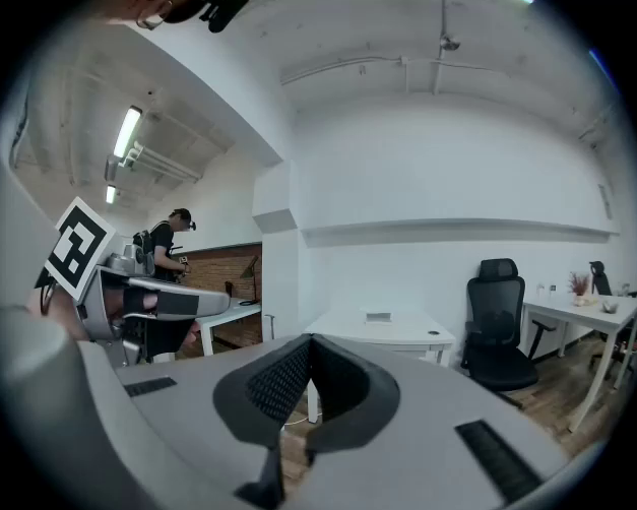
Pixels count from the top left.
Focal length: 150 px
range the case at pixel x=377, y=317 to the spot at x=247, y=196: 1.802 m
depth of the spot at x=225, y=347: 1.724 m
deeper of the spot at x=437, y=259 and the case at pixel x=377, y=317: the spot at x=437, y=259
